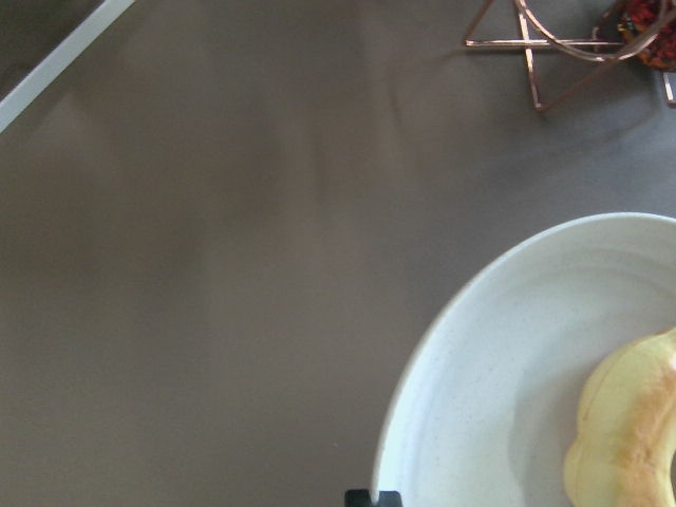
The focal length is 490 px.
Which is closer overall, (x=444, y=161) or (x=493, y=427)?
(x=493, y=427)

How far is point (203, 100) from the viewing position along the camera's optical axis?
0.837 feet

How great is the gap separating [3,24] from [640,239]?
12.02 inches

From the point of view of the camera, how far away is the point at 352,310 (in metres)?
0.248

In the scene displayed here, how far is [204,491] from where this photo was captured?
22.4 centimetres

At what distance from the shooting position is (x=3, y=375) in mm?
219

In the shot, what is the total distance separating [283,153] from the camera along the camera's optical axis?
256 mm

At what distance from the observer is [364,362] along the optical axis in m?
0.244

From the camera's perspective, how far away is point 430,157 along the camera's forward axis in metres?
0.268

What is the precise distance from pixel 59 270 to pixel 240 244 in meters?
0.084

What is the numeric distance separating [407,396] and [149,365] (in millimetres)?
128

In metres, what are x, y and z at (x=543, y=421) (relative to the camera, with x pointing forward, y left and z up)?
(0.179, -0.075, -0.061)

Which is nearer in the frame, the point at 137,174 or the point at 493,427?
the point at 493,427

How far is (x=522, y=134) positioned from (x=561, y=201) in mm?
44

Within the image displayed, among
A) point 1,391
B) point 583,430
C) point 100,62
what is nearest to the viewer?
point 583,430

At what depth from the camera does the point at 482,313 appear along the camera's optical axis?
17.6 cm

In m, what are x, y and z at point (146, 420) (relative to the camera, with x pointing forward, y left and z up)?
(0.225, 0.088, -0.076)

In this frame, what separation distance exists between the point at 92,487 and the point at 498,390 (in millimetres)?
180

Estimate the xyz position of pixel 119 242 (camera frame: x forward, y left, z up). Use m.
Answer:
(0.237, 0.105, 0.007)

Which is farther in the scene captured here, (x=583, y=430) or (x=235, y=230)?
(x=235, y=230)

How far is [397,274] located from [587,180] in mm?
127

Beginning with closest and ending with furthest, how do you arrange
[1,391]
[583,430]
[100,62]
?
[583,430] < [1,391] < [100,62]

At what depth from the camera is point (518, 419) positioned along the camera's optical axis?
17.9 cm
